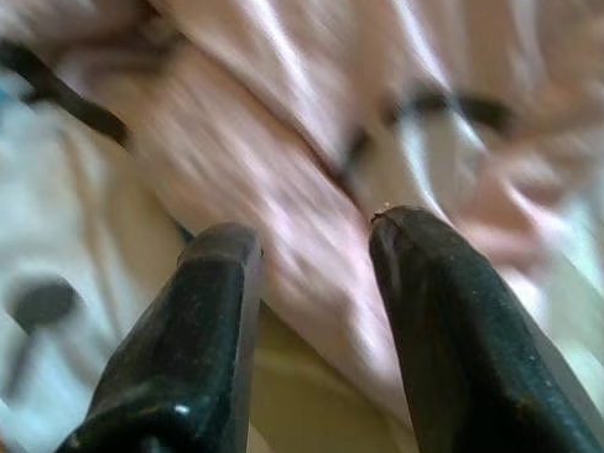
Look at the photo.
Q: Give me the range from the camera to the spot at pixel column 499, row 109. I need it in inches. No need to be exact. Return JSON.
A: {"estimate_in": 5}
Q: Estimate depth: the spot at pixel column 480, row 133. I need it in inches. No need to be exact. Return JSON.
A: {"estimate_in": 5}
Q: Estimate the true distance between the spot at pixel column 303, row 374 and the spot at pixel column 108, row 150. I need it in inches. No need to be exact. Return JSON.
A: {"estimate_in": 3}
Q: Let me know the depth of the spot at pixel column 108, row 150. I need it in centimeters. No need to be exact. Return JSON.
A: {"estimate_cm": 14}
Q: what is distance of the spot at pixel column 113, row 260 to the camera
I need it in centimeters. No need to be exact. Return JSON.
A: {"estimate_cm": 14}
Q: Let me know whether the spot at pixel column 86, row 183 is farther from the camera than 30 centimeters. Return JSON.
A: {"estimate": false}
